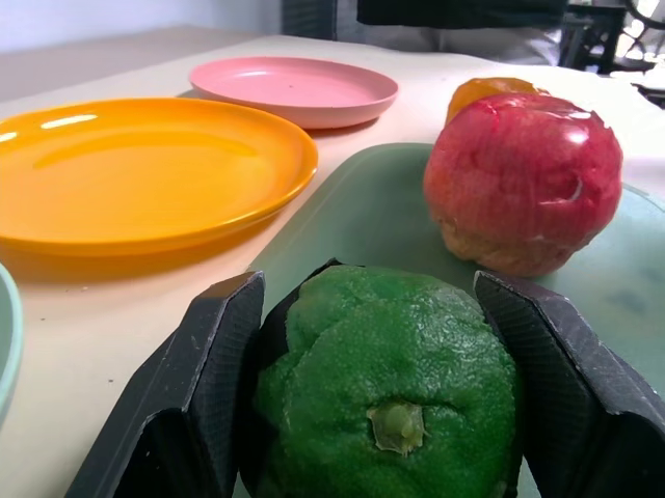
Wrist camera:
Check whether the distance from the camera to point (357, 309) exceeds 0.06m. yes
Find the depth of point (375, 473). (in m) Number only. 0.060
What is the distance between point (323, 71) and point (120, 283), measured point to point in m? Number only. 0.376
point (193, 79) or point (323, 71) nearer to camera point (193, 79)
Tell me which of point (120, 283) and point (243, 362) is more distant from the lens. point (120, 283)
